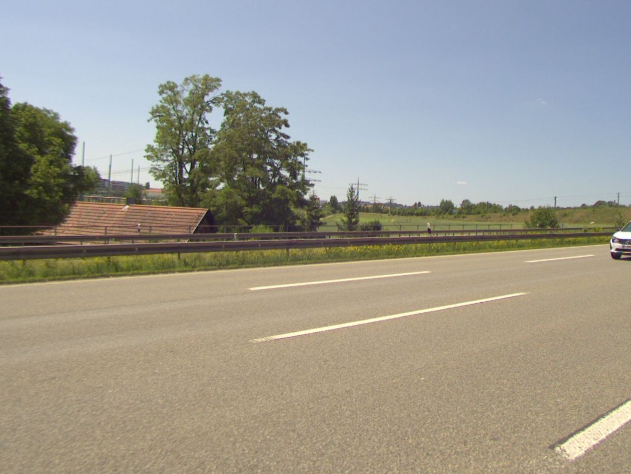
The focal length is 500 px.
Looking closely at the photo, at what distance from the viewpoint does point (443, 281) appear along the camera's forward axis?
12.0 metres

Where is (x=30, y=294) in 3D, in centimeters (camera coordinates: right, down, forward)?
(-553, 106, 984)

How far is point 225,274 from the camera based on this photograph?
43.1 feet

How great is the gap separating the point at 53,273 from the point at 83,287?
82.4 inches

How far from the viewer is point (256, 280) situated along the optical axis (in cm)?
1207

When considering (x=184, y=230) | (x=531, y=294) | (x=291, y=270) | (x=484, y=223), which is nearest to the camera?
(x=531, y=294)

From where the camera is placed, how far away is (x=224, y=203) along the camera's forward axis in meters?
34.7

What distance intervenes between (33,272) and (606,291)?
13006 millimetres

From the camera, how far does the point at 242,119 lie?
1492 inches

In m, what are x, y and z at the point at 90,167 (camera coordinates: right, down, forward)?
(-21.19, -6.34, 47.08)

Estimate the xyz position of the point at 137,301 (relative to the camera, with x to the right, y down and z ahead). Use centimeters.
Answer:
(-313, 110, 888)

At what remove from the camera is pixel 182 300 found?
9.05 meters

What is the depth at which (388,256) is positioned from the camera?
1927cm

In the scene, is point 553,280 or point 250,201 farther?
point 250,201

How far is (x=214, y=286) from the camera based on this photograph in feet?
35.8

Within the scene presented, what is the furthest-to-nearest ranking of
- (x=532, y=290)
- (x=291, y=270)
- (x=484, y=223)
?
(x=484, y=223)
(x=291, y=270)
(x=532, y=290)

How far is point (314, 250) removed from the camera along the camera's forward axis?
18122mm

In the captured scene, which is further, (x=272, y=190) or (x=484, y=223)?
(x=484, y=223)

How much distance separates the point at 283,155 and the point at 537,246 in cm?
1988

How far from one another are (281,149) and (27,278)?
87.7ft

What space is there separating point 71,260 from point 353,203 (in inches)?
1378

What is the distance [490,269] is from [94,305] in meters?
11.0

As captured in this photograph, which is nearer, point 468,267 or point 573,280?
point 573,280
